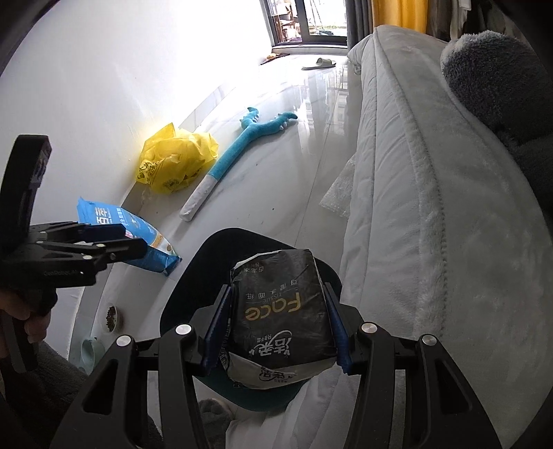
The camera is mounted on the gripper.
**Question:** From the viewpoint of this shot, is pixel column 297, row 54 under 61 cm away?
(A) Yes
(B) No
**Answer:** (B) No

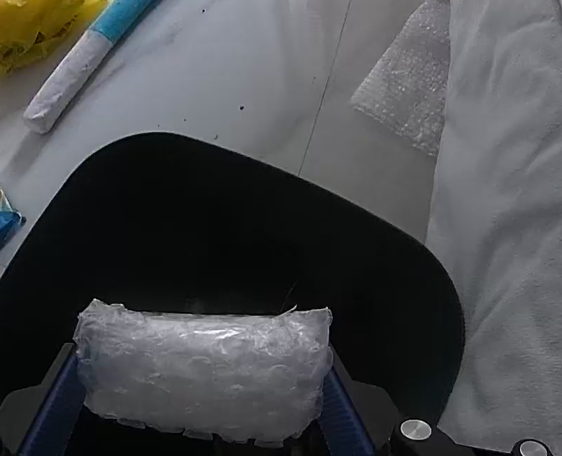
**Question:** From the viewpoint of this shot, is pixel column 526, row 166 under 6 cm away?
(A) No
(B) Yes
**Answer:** (A) No

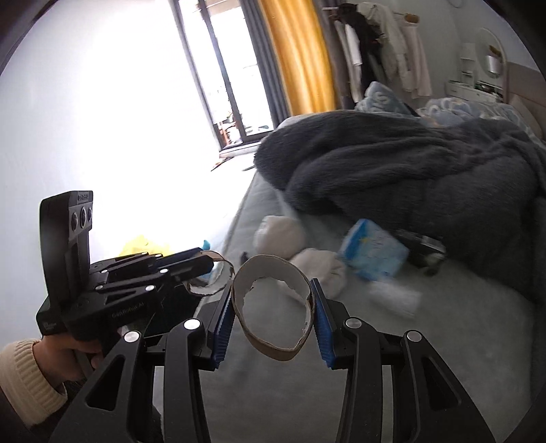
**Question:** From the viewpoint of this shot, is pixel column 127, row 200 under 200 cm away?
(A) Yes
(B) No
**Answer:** (A) Yes

